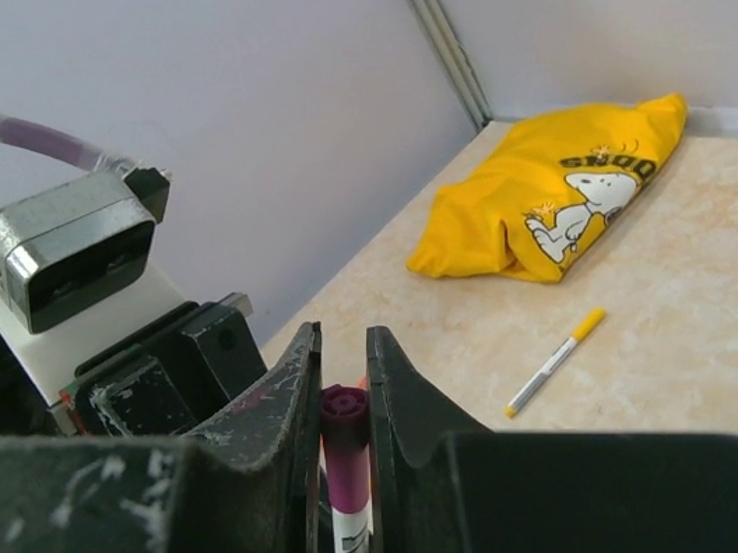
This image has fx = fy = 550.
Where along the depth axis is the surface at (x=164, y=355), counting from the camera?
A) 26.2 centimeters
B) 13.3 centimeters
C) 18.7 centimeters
C
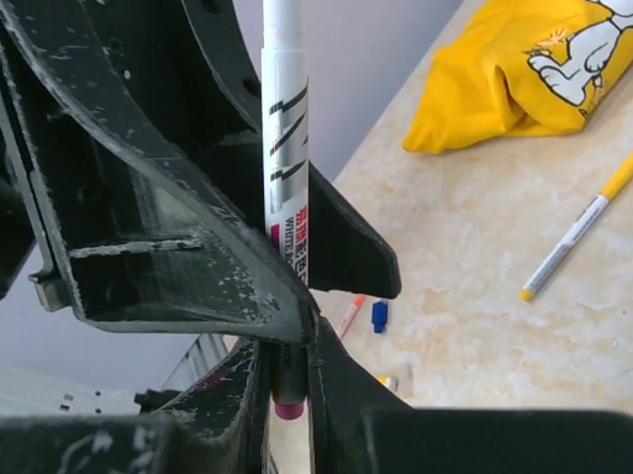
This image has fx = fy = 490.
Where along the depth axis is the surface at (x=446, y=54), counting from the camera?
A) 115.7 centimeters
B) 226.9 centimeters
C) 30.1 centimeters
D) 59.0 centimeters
D
